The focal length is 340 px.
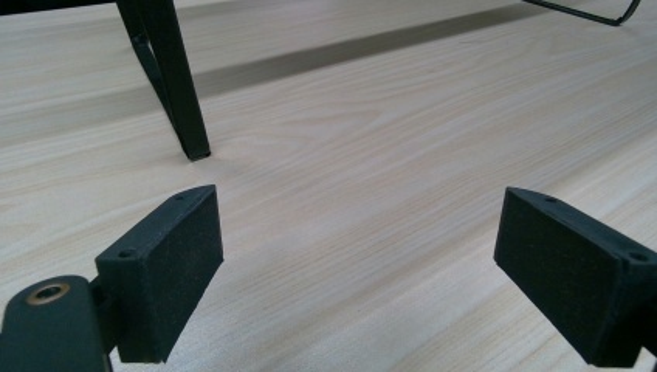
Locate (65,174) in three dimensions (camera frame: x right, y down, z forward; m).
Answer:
(-0.188, -0.009, 0.238)

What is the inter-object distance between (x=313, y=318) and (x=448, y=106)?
0.238 metres

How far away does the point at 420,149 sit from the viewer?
26.6 cm

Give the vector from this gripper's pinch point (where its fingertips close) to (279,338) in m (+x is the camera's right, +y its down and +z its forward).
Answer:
(-0.033, 0.064, 0.045)

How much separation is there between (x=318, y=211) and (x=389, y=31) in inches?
13.46

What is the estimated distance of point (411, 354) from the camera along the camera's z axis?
0.154 m

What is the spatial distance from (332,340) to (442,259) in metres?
0.078

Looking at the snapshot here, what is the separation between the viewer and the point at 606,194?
9.14 inches

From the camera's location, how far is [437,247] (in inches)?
7.80

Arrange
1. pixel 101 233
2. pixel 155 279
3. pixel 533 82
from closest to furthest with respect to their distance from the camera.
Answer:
pixel 155 279
pixel 101 233
pixel 533 82

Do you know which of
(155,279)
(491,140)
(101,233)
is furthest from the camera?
(491,140)

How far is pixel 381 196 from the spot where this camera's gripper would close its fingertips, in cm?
11.7

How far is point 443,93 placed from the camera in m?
0.331

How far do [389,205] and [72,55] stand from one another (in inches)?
16.14

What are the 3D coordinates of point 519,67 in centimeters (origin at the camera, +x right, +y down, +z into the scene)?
(21.6, -13.5, 37.8)

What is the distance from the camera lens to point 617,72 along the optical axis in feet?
1.217

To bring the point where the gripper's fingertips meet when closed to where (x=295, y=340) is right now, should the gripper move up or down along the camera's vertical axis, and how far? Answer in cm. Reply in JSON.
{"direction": "down", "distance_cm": 6.5}

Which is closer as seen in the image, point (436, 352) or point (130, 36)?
point (436, 352)

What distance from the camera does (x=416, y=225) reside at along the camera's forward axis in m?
0.210

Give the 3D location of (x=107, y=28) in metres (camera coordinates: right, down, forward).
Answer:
(-0.300, -0.214, 0.453)

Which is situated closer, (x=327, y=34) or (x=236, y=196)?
(x=236, y=196)

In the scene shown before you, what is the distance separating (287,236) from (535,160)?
19.9 cm

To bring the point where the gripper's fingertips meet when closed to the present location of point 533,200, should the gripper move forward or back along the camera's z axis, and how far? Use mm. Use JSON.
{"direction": "back", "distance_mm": 25}

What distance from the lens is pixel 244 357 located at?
0.497ft

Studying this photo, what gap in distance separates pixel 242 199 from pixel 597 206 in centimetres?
23.7

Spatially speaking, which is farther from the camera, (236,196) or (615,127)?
(615,127)

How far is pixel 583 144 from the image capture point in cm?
27.3
